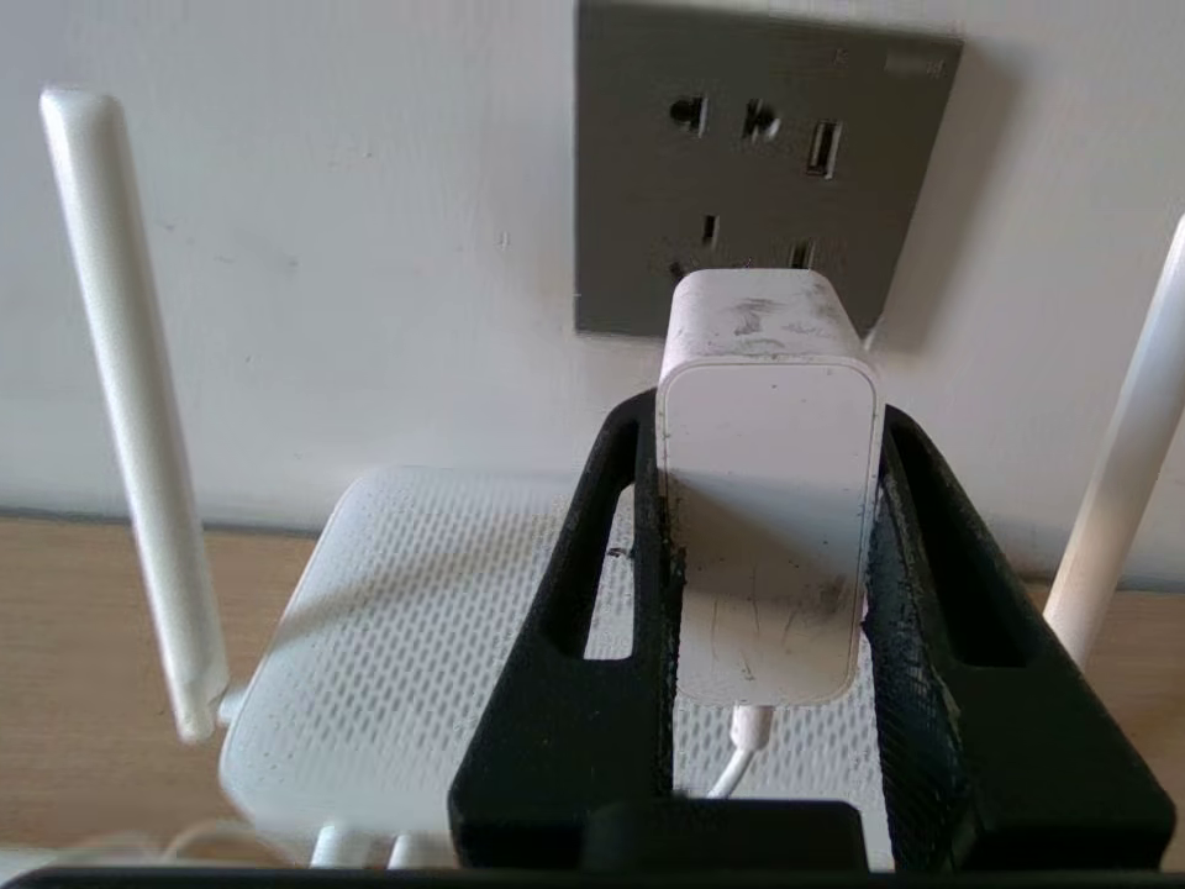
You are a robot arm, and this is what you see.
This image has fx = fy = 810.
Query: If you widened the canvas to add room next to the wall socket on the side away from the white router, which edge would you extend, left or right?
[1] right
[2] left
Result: [1]
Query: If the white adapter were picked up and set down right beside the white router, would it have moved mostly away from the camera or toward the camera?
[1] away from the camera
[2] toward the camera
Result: [1]
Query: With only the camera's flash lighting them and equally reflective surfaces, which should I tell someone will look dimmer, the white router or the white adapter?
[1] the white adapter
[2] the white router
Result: [2]
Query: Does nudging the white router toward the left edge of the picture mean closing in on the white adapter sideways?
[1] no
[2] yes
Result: [1]
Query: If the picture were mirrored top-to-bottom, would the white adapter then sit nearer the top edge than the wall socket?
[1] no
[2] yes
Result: [2]
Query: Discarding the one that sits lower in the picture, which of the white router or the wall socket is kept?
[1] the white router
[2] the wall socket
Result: [2]
